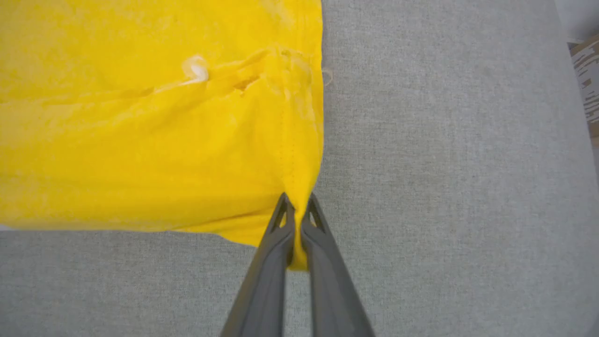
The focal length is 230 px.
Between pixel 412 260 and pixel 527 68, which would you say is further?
pixel 527 68

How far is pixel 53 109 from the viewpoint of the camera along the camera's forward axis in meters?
0.14

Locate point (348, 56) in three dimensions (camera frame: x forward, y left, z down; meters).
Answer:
(0.168, -0.035, -0.095)

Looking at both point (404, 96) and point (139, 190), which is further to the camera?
point (404, 96)

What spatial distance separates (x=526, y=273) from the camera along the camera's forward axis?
0.17 m

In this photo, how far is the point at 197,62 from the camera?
15.3 cm

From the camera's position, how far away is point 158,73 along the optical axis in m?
0.15

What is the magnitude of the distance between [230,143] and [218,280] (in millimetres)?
84

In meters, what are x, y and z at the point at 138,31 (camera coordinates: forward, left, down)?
(0.152, 0.111, -0.106)

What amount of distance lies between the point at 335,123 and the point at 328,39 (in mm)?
66

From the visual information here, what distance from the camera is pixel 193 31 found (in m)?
0.16

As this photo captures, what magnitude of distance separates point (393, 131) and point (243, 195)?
113 mm

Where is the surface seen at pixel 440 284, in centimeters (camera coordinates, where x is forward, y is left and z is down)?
(15.6, -9.6, 6.7)

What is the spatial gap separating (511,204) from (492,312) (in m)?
0.08

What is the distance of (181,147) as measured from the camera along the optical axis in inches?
5.58

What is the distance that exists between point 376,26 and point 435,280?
0.633 ft

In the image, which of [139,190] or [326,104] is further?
[326,104]

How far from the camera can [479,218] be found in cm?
16.5

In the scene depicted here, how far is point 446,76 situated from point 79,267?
0.28 meters

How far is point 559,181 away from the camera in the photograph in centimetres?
17.5

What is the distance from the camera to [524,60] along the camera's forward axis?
0.617 feet
